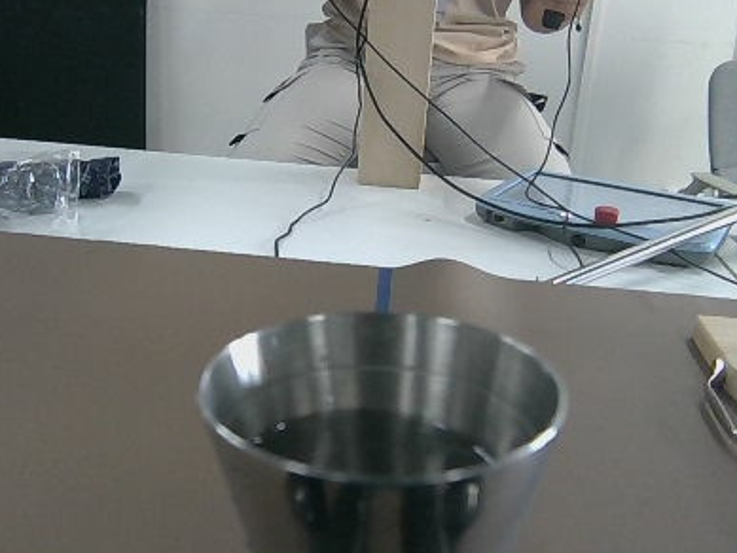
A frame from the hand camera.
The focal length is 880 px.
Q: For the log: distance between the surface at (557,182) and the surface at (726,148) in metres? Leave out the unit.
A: 1.044
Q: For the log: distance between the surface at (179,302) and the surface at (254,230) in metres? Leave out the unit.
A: 0.474
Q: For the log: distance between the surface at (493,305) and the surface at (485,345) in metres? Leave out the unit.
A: 0.399
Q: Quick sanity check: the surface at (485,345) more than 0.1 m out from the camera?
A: Yes.
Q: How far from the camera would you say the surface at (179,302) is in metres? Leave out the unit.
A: 0.619
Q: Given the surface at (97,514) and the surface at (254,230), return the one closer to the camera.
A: surface at (97,514)
